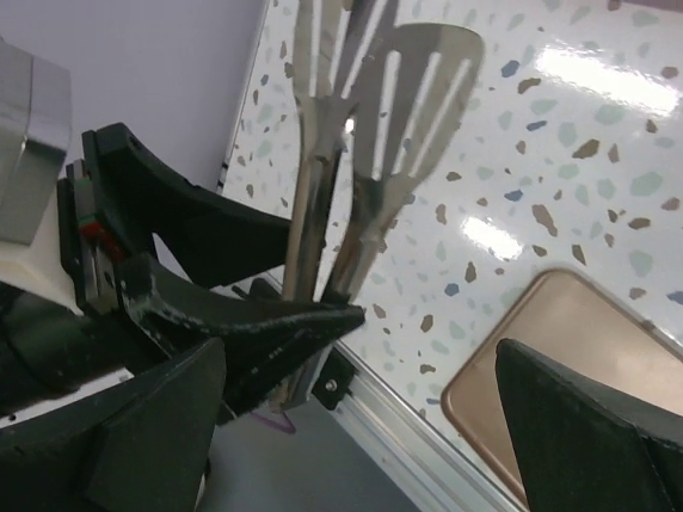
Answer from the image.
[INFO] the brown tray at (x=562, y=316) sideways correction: Right 163 mm
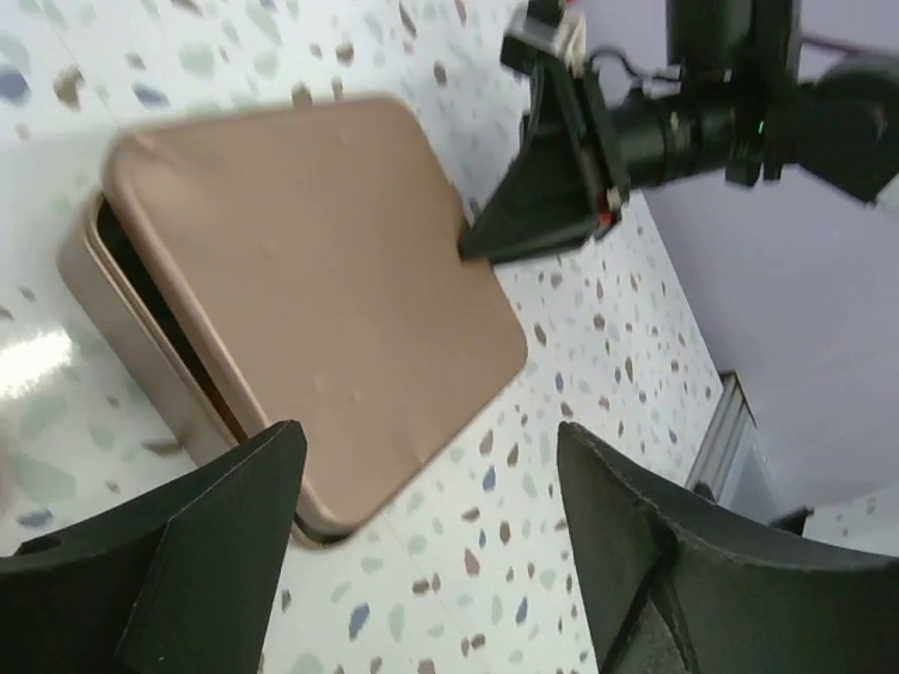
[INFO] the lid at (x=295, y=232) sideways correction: Left 64 mm
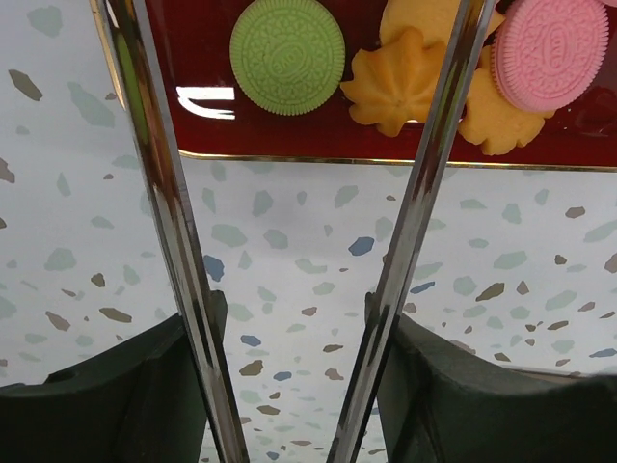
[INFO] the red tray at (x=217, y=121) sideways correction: Left 34 mm
